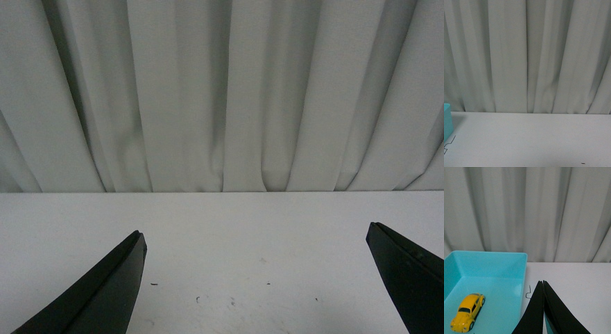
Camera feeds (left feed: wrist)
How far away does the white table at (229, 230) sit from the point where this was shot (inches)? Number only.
18.8

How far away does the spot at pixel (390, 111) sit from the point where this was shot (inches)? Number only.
17.9

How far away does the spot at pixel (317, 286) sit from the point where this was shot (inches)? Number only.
14.9

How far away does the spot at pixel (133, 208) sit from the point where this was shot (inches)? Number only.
20.9

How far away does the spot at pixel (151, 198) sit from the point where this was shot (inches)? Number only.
22.1

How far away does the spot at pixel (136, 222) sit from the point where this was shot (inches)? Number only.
19.5

